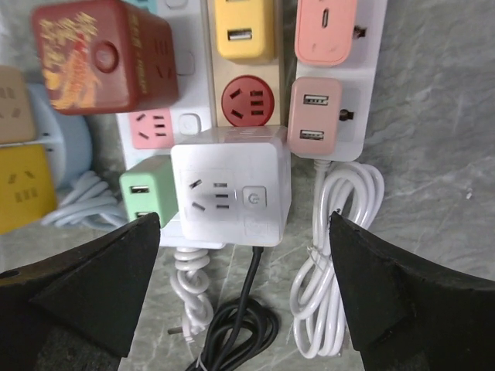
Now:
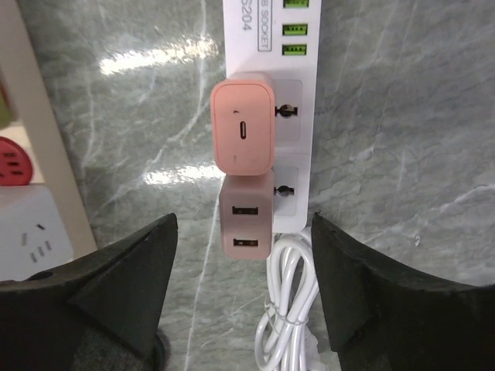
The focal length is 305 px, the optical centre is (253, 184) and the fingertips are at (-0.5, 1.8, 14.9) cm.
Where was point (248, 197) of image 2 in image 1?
[320, 86]
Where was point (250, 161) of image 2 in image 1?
[328, 50]
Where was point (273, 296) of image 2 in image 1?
[317, 238]
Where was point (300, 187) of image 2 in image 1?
[360, 112]
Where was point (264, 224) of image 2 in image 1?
[331, 116]
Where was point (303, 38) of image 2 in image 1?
out of view
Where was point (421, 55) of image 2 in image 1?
out of view
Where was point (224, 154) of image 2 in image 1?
[305, 41]
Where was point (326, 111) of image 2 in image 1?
[388, 49]
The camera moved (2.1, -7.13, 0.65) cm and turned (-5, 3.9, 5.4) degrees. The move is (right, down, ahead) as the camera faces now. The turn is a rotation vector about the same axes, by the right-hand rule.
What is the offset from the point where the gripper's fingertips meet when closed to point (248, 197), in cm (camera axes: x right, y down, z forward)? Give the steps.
In image 1: (320, 86)
Lens distortion: small
With the camera's turn undone = (320, 86) rotated by (5, -3.9, -5.4) degrees = (289, 52)
Parallax in y = 52 - 197 = -145 px
Pixels from centre = 52 - 184 = -132 px
Depth = (focal length * move down - pixels from centre * move ahead) / parallax = (305 * (-7.13) - (-132) * 0.65) / (-145) = (-2174.65 - (-85.8)) / (-145) = -2088.85 / (-145) = 14.4 cm
Right of the camera = (x - centre x) * depth / focal length = (248 - 253) * 14.4 / 305 = -0.2 cm
Down from the camera = (y - centre y) * depth / focal length = (197 - 184) * 14.4 / 305 = 0.6 cm
Offset = (right, down, depth) - fingertips = (-0.2, 0.6, 14.4) - (-0.5, 1.8, 14.9) = (0.3, -1.2, -0.5) cm
Between the fingers? maybe
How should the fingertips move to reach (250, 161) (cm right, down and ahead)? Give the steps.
In image 1: (328, 50)
Lens distortion: small
With the camera's turn undone = (328, 50) rotated by (5, -3.9, -5.4) degrees = (295, 13)
Parallax in y = 13 - 161 = -148 px
Pixels from centre = 13 - 184 = -171 px
Depth = (focal length * move down - pixels from centre * move ahead) / parallax = (305 * (-7.13) - (-171) * 0.65) / (-148) = (-2174.65 - (-111.15)) / (-148) = -2063.5 / (-148) = 13.9 cm
Right of the camera = (x - centre x) * depth / focal length = (250 - 253) * 13.9 / 305 = -0.1 cm
Down from the camera = (y - centre y) * depth / focal length = (161 - 184) * 13.9 / 305 = -1.0 cm
Offset = (right, down, depth) - fingertips = (-0.1, -1.0, 13.9) - (-0.5, 1.8, 14.9) = (0.4, -2.8, -1.0) cm
Between the fingers? no
